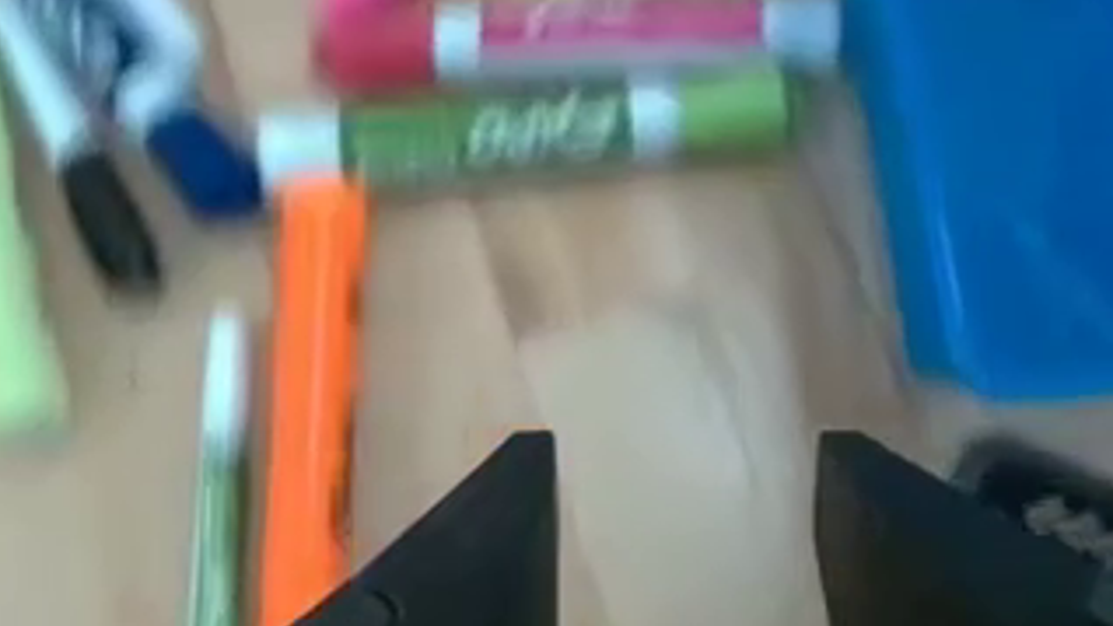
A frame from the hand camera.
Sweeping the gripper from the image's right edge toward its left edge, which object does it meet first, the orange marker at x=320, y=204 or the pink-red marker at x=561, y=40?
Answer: the pink-red marker
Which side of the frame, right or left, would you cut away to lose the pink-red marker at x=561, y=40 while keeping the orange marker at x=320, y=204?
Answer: right
